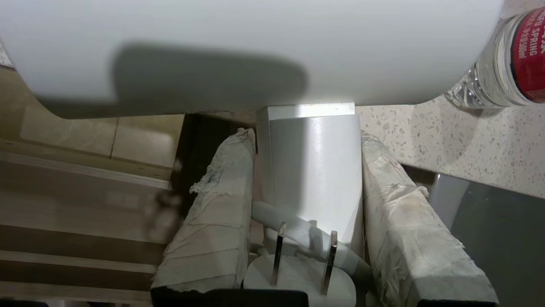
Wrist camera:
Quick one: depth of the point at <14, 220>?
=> 26 in from the camera.
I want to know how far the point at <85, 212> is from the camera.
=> Approximately 27 in.
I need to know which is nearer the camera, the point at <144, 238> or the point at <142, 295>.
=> The point at <142, 295> sits closer.
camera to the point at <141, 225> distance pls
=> About 29 in.
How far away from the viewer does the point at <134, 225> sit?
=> Approximately 28 in.
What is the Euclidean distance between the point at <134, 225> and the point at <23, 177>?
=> Looks like 9 in.
